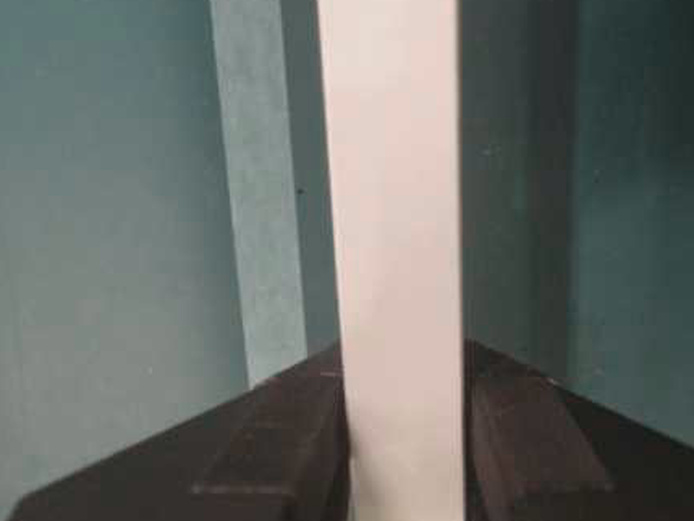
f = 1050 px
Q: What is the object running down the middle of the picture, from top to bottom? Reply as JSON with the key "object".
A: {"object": "long, flat, pale pinkish-white strip"}
Q: What's the distance to the spot at pixel (534, 455) from the camera position in inches? A rough figure will do. Tell me briefly.
A: 4 inches or so.
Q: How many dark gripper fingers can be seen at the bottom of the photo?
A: Two
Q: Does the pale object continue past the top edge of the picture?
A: Yes, it runs out of view at the top.
